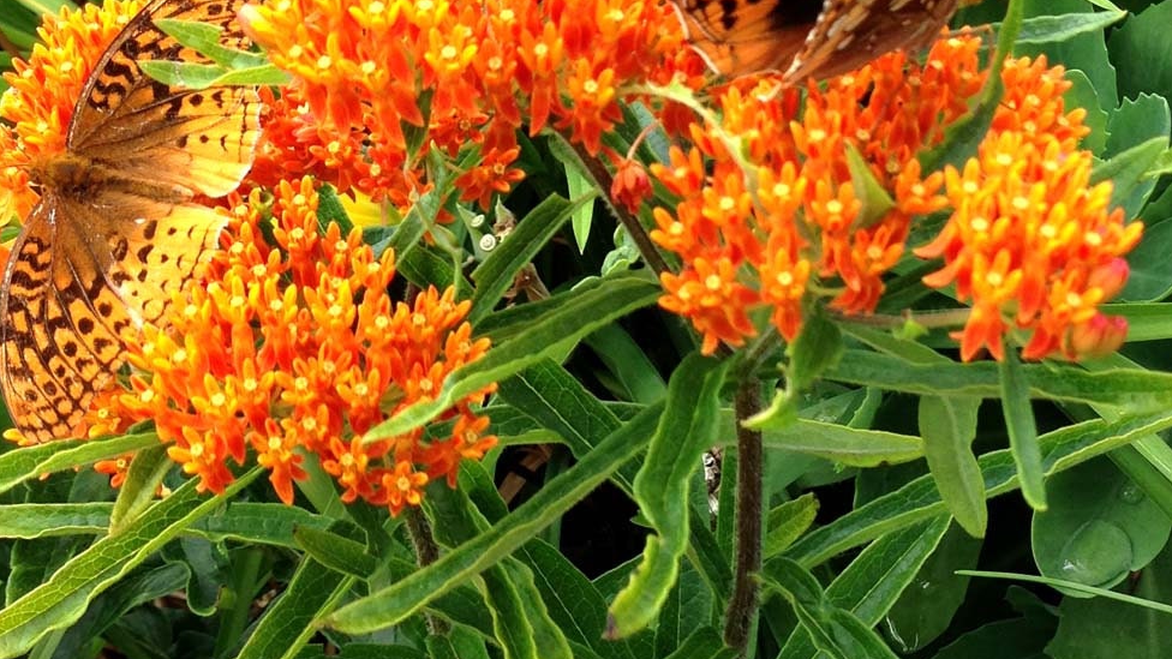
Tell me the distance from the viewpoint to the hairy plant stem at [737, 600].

390 millimeters

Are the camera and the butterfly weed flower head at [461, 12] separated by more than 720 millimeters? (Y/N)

N

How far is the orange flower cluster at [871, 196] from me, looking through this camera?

335 millimeters

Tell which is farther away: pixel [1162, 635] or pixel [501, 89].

Pixel [1162, 635]

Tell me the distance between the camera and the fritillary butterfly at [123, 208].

419 millimeters

